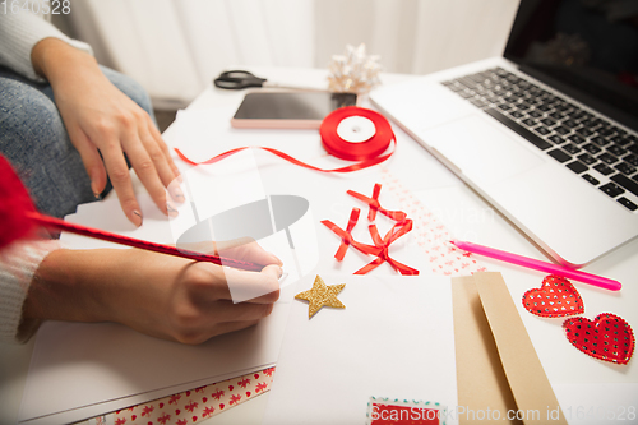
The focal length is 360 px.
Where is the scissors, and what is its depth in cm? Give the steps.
Location: (248, 81)
Edges: (216, 78), (318, 89)
Size in pixels = sqrt((318 - 216)^2 + (89 - 78)^2) = 103 px
True size ≈ 13.9 cm
Distance = focal length * true size / size in pixels = 360 * 13.9 / 103 = 48.6 cm
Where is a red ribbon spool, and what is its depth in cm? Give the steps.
Location: (336, 142)
Edges: (180, 157), (392, 137)
Size in pixels = sqrt((392 - 180)^2 + (157 - 137)^2) = 213 px
True size ≈ 22.0 cm
Distance = focal length * true size / size in pixels = 360 * 22.0 / 213 = 37.2 cm
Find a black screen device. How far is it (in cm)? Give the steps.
Location: (289, 109)
Edges: (232, 118), (356, 101)
Size in pixels = sqrt((356 - 232)^2 + (118 - 101)^2) = 125 px
True size ≈ 14.5 cm
Distance = focal length * true size / size in pixels = 360 * 14.5 / 125 = 41.8 cm
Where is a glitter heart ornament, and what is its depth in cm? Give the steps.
Location: (602, 337)
Edges: (563, 326), (633, 347)
Size in pixels = sqrt((633 - 563)^2 + (347 - 326)^2) = 73 px
True size ≈ 4.9 cm
Distance = focal length * true size / size in pixels = 360 * 4.9 / 73 = 24.2 cm
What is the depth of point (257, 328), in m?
0.250
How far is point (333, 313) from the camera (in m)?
0.255
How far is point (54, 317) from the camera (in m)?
0.251
